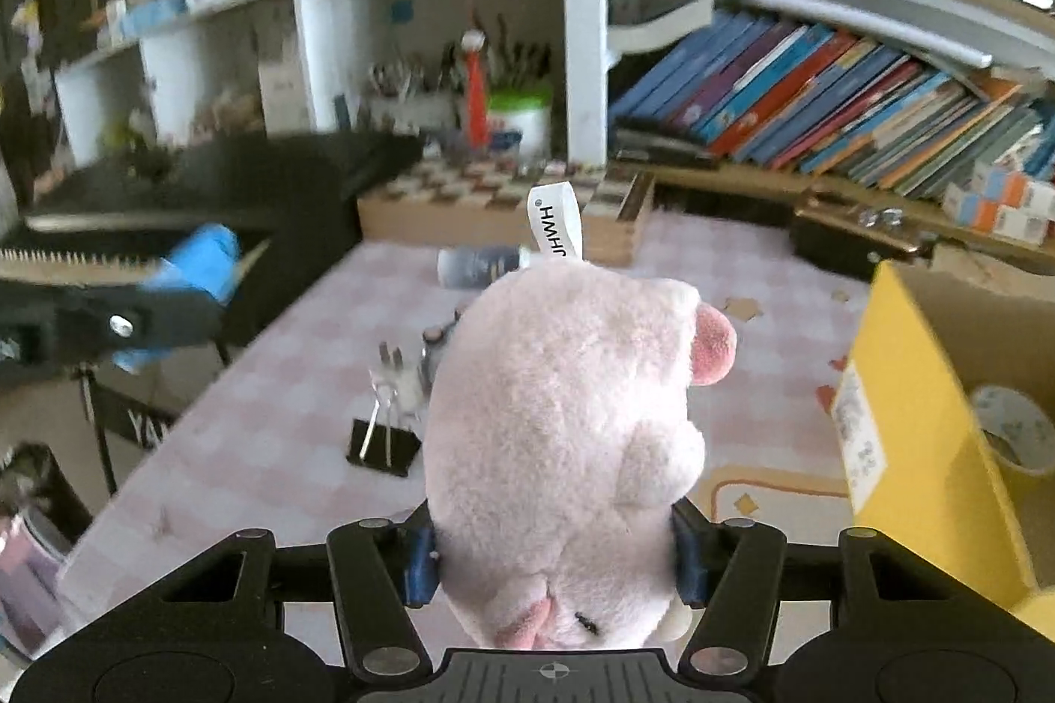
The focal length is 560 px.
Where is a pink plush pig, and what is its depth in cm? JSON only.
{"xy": [566, 444], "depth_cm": 10.4}
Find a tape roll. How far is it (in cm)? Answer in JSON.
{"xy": [1014, 428], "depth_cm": 29.7}
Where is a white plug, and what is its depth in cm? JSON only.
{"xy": [393, 381], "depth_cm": 34.6}
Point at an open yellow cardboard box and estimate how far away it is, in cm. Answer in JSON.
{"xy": [924, 444], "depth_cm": 21.1}
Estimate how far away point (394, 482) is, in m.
0.31
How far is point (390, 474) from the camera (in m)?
0.32
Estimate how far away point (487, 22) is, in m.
0.76
